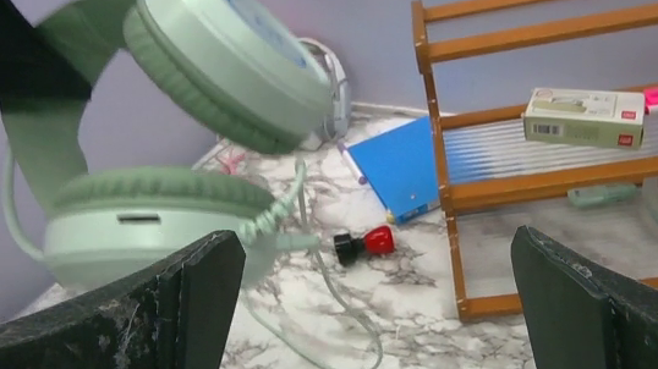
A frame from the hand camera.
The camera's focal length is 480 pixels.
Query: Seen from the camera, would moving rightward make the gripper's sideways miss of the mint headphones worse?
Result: Yes.
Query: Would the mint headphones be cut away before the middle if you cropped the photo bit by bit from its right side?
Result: No.
